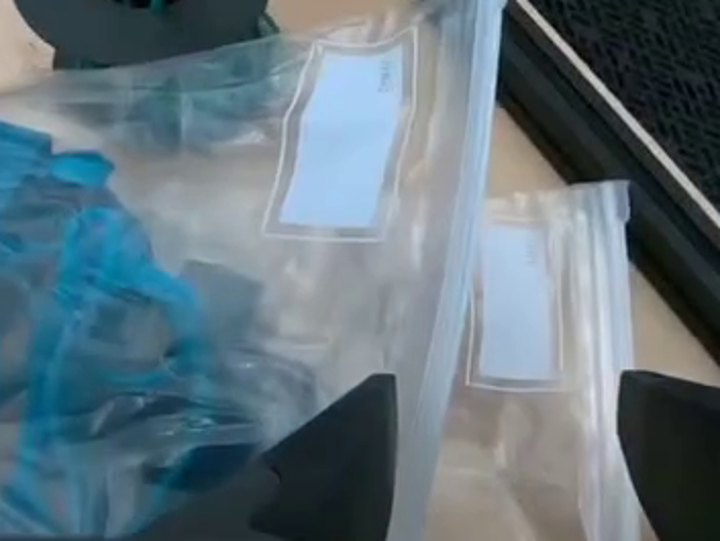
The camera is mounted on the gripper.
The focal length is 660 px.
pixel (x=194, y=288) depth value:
0.172 m
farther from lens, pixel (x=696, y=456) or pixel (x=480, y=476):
pixel (x=480, y=476)
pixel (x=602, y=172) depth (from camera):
0.207 m
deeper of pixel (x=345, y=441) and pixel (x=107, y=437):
pixel (x=107, y=437)
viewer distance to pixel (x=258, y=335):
0.170 m
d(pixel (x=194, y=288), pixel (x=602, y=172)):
0.130 m
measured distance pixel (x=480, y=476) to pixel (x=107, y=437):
0.088 m
